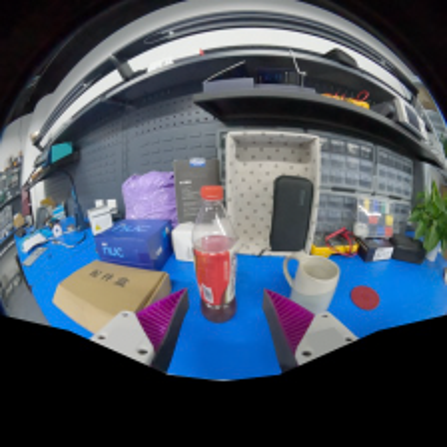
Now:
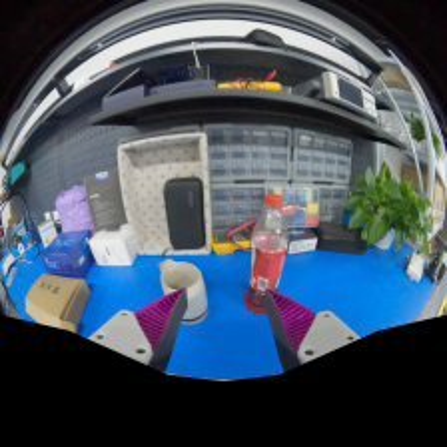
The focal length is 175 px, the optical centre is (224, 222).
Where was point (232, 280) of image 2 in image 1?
hidden
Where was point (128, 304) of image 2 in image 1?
hidden
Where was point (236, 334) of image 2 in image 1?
hidden
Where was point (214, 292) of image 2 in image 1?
hidden
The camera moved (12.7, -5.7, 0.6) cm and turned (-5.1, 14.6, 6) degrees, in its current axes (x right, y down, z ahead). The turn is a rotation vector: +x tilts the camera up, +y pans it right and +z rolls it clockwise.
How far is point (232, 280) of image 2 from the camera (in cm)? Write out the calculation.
Match in image 1: hidden, so can't triangulate
Depth ≈ 42.4 cm
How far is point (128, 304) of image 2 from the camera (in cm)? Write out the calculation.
Match in image 1: hidden, so can't triangulate
Depth ≈ 33.3 cm
